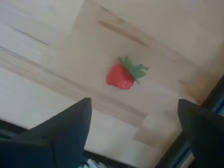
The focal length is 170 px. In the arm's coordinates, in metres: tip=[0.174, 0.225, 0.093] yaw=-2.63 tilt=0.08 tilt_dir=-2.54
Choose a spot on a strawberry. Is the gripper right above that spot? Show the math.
Strawberry: pixel (124, 76)
Going straight down, the gripper lands at: (126, 64)
Offset right in the image ≈ -0.002 m
Offset up in the image ≈ -0.010 m
Image right, in the arm's axes = (cos(yaw), sin(yaw)) = (cos(-2.63), sin(-2.63)) = (-0.872, -0.490)
Image up, in the arm's axes = (-sin(yaw), cos(yaw)) = (0.490, -0.872)
Move = offset right × image right + offset up × image up = -0.002 × (-0.872, -0.490) + (-0.010) × (0.490, -0.872) = (-0.003, 0.010) m
Goal = tip + move = (0.174, 0.225) + (-0.003, 0.010) = (0.171, 0.235) m
Length of the move = √((-0.003)² + 0.010²) = 0.010 m
Lined up (within 0.02 m)? 0.010 < 0.02, so yes
